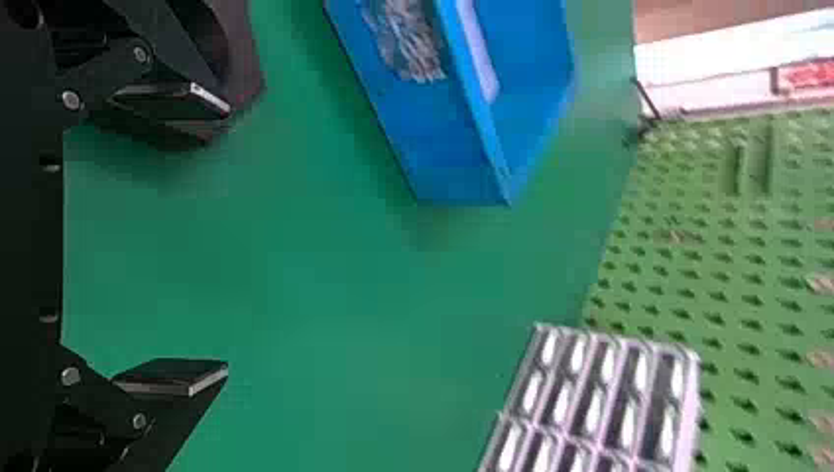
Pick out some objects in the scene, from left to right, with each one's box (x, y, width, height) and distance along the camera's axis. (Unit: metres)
- blue plastic bin: [325, 0, 249, 205], 0.359 m
- metal slotted tray: [478, 324, 222, 148], 0.569 m
- green perforated board: [584, 110, 250, 362], 0.845 m

